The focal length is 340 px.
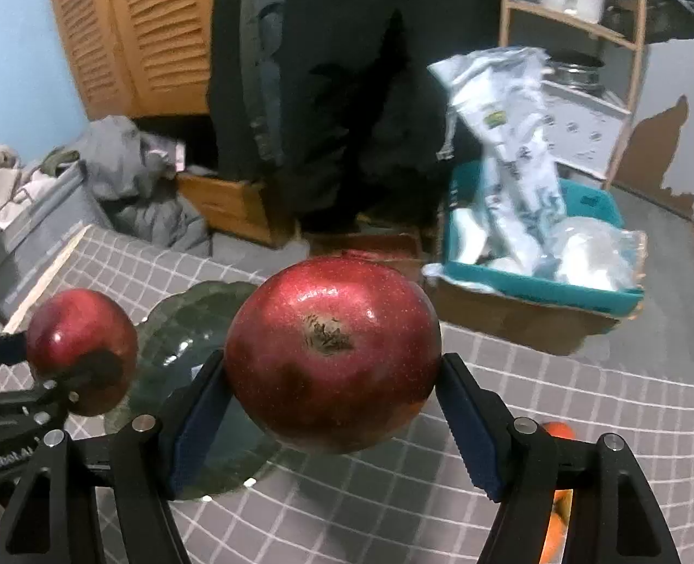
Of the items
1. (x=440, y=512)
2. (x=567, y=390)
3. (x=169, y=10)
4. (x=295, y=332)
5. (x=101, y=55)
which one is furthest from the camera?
(x=101, y=55)

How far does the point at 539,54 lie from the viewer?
0.376 meters

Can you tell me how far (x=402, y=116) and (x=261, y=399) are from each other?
55.5cm

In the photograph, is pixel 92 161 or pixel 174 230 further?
pixel 174 230

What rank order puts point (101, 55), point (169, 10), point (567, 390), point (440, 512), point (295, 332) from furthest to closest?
1. point (101, 55)
2. point (169, 10)
3. point (567, 390)
4. point (440, 512)
5. point (295, 332)

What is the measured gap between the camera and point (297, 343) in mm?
82

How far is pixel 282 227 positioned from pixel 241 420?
0.697m

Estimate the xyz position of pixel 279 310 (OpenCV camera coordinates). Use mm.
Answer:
(-18, 7, 87)

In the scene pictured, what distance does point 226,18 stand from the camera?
1.379 ft

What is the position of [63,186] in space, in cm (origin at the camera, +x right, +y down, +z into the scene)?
(-52.9, -17.5, 44.4)

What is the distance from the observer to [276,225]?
91.0 cm

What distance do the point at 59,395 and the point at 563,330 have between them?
2.062 feet

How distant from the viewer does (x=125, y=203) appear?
75.5cm

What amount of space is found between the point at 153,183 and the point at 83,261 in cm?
38.5

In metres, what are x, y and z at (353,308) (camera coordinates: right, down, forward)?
(0.002, 0.007, 0.085)

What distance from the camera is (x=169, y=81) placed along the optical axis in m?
0.628

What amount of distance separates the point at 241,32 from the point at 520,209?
1.732 ft

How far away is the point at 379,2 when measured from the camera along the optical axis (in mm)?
353

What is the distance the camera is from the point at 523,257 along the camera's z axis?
1.551ft

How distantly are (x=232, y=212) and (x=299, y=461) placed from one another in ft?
2.543

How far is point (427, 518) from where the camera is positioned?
0.802ft

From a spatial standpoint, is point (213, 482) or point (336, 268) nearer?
point (336, 268)

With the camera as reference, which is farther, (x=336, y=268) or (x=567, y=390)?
(x=567, y=390)
